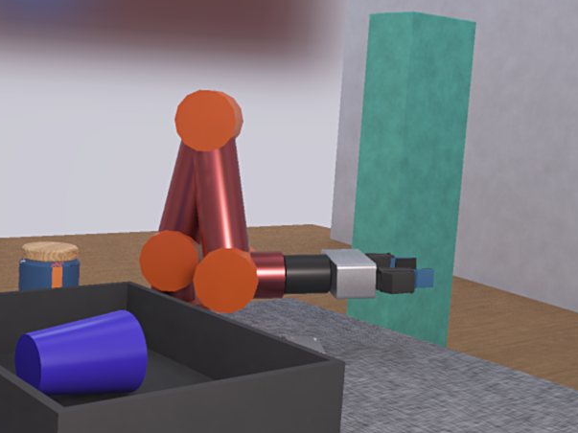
* **closer to camera (the cup at (84, 356) vs the spot at pixel (239, 235)):** the cup at (84, 356)
* **closest to lens, the spot at pixel (263, 307) or the spot at pixel (10, 402):** the spot at pixel (10, 402)
* **the spot at pixel (163, 236) camera depth:** 1210 mm
* **the spot at pixel (166, 351) range from camera:** 1084 mm
* **real distance the spot at pixel (166, 351) to the cup at (84, 356):** 218 mm
* **the spot at pixel (278, 294) to the spot at pixel (198, 293) dist:** 107 mm
* **depth at the spot at pixel (198, 293):** 1155 mm
* **the spot at pixel (278, 294) z distance from camera:** 1187 mm
